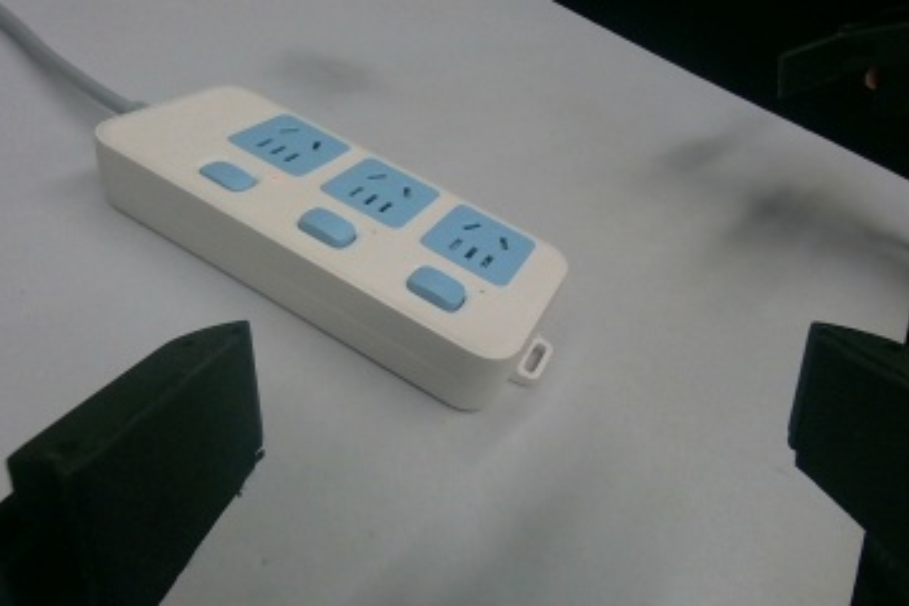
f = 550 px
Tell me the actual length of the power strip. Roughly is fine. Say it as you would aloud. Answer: Eighteen centimetres
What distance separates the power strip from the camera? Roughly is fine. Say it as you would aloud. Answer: Eighteen centimetres
